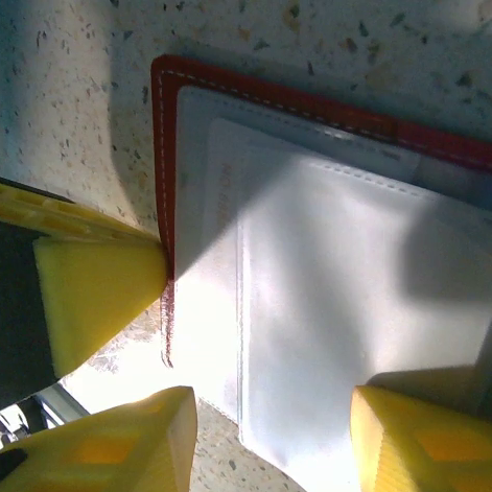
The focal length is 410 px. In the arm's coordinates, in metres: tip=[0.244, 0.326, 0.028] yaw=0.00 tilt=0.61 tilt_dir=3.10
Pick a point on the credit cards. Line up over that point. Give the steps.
Credit cards: at (350, 293)
Going straight down, the gripper lands at: (302, 374)
Gap right in the image ≈ 0.011 m
Gap up in the image ≈ 0.027 m
Image right, in the arm's axes = (cos(yaw), sin(yaw)) = (cos(0.00), sin(0.00)) = (1.000, 0.000)
Image up, in the arm's axes = (-sin(yaw), cos(yaw)) = (0.000, 1.000)
Move = gap right × image right + gap up × image up = 0.011 × (1.000, 0.000) + 0.027 × (0.000, 1.000) = (0.011, 0.027) m
Target = tip + move = (0.244, 0.326) + (0.011, 0.027) = (0.255, 0.353) m
Length of the move = √(0.011² + 0.027²) = 0.029 m
Already lined up (within 0.02 m)? 0.029 ≥ 0.02, so no
